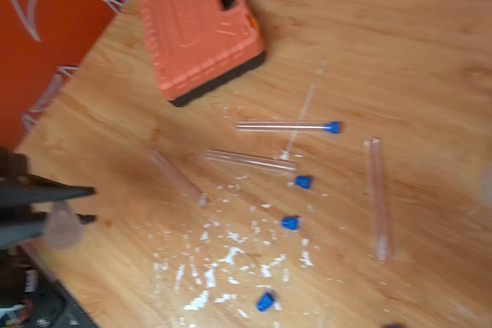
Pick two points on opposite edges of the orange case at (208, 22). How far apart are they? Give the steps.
Physical span ~ 18.4 cm
Opposite edges: (151, 52), (246, 4)
Apparent span = sqrt((246 - 151)**2 + (52 - 4)**2) = 106 px
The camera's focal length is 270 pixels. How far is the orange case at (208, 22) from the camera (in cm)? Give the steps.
Depth = focal length * physical span / apparent span = 270 * 18.4 / 106 = 46.9 cm
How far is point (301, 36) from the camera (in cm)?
47.1
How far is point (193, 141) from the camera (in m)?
0.462
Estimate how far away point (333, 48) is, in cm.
44.3
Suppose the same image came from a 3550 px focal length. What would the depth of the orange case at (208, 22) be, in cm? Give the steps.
Depth = focal length * physical span / apparent span = 3550 * 18.4 / 106 = 616.2 cm
